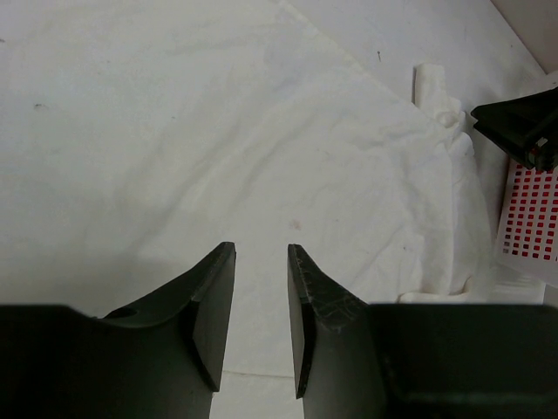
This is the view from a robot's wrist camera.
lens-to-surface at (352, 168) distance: 0.33 m
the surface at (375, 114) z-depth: 0.34 m
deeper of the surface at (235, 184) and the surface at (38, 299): the surface at (235, 184)
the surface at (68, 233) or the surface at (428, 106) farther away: the surface at (428, 106)
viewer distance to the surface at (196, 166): 0.24 m
